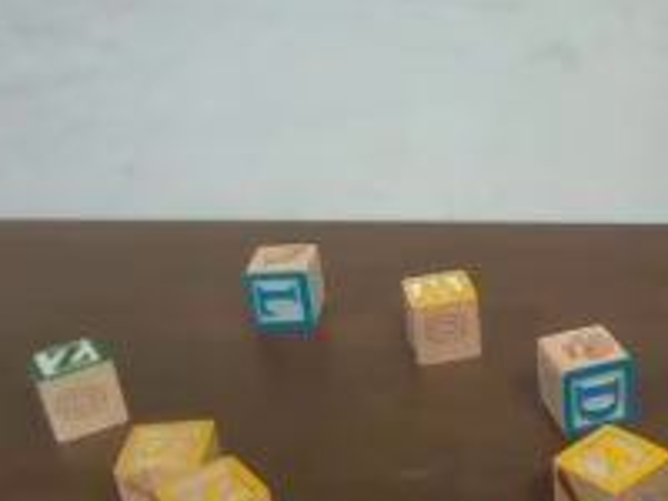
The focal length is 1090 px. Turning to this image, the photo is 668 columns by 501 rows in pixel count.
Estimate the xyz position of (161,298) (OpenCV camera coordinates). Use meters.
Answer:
(-0.087, 0.027, 0.600)

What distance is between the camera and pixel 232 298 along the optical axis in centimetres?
58.8

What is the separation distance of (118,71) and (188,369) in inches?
8.77

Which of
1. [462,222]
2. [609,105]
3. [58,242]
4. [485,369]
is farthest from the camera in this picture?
[58,242]

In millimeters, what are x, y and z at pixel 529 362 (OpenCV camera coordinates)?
(88, 50, 480)

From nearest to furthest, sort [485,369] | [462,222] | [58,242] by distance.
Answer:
[485,369] < [462,222] < [58,242]

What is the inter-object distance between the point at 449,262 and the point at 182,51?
19.7 cm

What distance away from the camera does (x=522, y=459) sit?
0.41 meters

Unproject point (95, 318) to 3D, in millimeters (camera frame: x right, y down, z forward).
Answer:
(-118, 36, 589)

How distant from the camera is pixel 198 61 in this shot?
25.74 inches

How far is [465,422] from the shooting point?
0.45 metres

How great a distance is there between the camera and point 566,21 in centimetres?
57.5

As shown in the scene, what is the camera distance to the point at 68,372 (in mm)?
476

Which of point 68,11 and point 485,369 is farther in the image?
point 68,11

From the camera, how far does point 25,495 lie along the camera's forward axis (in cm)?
44.7

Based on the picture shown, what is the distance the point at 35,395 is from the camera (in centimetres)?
52.2

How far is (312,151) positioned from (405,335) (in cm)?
17.2

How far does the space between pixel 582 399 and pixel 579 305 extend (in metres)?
0.12

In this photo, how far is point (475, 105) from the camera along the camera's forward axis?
0.61 metres

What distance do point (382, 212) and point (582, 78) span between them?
5.76 inches

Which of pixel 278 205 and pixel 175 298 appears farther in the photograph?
pixel 278 205

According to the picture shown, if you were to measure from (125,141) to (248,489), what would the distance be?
0.36 m
